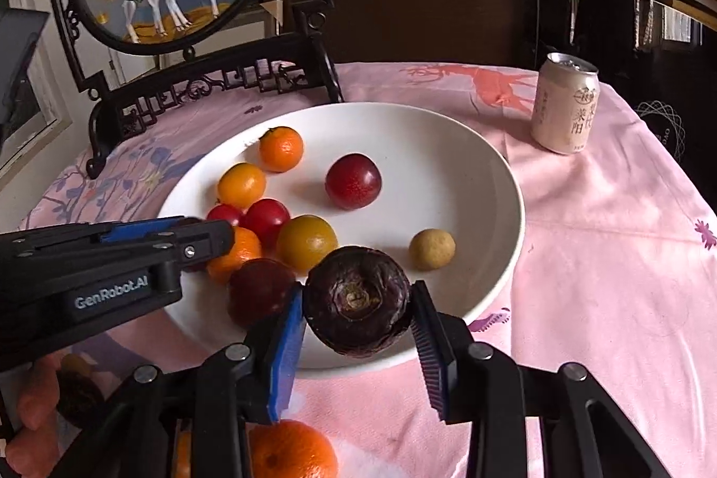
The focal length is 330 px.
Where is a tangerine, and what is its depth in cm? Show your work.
Location: (281, 145)
Edge pixels: (281, 126), (281, 172)
Size in pixels = 172 - 126 = 46 px
Physical size ≈ 3.8 cm
Distance = focal length × physical size / size in pixels = 330 × 3.8 / 46 = 27.3 cm
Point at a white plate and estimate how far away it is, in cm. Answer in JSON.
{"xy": [445, 179], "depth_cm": 24.5}
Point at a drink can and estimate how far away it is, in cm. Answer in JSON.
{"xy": [569, 84], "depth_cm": 22.9}
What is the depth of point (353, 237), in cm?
21.7
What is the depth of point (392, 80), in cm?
43.4
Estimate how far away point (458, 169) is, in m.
0.241
